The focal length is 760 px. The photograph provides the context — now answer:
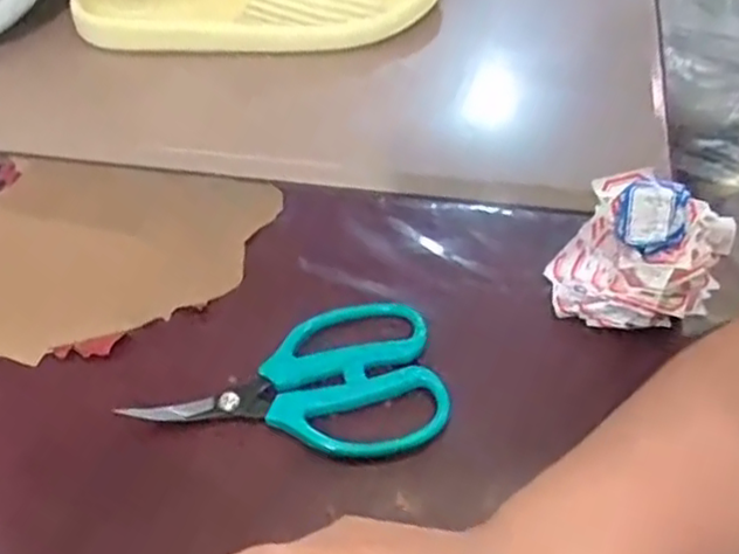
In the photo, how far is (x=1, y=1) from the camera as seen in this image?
1.740 ft

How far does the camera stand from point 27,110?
582 millimetres

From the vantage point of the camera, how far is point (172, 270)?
1.423 feet

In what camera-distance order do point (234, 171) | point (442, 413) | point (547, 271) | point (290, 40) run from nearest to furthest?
point (442, 413) < point (547, 271) < point (234, 171) < point (290, 40)

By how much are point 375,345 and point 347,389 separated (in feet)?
0.09

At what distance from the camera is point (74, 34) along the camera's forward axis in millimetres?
551

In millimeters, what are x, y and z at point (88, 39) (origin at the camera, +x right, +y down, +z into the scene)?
(-204, -173, 548)

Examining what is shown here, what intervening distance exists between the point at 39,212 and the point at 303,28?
0.21m

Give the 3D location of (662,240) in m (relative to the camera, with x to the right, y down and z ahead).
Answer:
(0.143, -0.018, 0.377)

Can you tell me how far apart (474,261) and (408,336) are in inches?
2.47

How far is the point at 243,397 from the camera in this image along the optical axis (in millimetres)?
371

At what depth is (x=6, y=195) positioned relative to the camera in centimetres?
46.0

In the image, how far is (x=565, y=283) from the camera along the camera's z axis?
40.6 cm

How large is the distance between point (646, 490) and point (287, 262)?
22.6 cm

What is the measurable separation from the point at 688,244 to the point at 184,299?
10.40 inches

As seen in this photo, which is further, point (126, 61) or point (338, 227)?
point (126, 61)

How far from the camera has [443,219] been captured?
0.44 meters

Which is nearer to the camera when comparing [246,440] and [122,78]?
[246,440]

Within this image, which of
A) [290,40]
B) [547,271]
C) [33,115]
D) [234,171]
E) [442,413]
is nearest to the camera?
[442,413]

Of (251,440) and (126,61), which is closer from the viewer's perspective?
(251,440)

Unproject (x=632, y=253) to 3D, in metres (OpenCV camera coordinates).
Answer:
(0.131, -0.012, 0.386)

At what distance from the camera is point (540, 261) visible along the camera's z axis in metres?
0.43

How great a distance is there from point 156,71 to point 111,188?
0.13 metres
